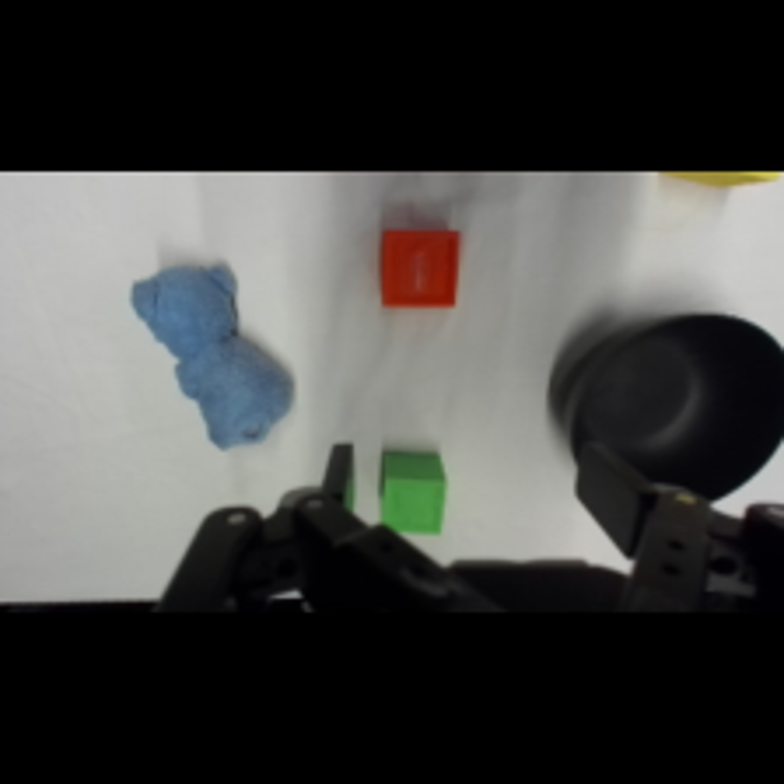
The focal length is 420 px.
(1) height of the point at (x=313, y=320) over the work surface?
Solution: Its height is 0.0 inches.
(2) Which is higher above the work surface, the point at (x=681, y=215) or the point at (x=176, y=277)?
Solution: It's the point at (x=176, y=277).
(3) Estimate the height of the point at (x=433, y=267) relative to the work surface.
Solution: Its height is 2.0 inches.
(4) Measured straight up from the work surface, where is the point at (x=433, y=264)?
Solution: It's 2.0 inches up.
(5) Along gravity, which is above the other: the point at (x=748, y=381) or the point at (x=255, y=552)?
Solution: It's the point at (x=255, y=552).
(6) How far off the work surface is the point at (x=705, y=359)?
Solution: Its height is 0.8 inches.
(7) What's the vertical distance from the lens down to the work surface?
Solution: The camera is at 14.8 inches.
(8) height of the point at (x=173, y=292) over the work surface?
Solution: It's 1.9 inches up.
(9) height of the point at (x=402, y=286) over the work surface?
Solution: Its height is 2.0 inches.
